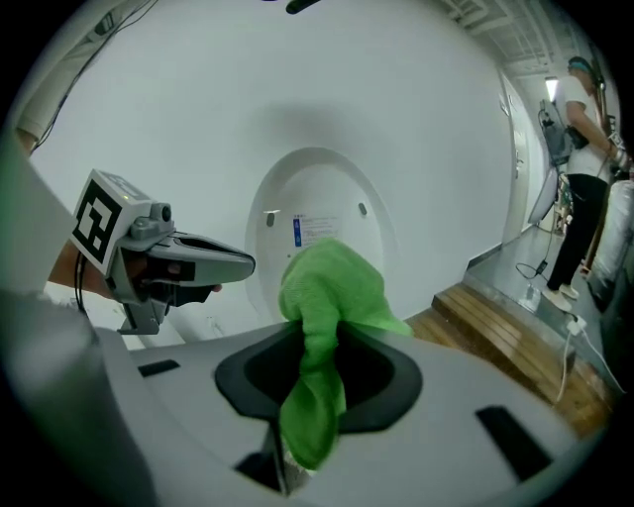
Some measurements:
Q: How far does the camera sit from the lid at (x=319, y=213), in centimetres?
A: 41.5 cm
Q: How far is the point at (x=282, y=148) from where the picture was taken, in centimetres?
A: 37.2 cm
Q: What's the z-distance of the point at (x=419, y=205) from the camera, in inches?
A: 22.6 in
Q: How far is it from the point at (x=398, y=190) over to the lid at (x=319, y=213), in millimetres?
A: 356 mm
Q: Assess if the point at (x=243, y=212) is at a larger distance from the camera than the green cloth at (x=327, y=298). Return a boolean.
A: True
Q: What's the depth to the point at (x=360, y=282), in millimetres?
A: 109 mm
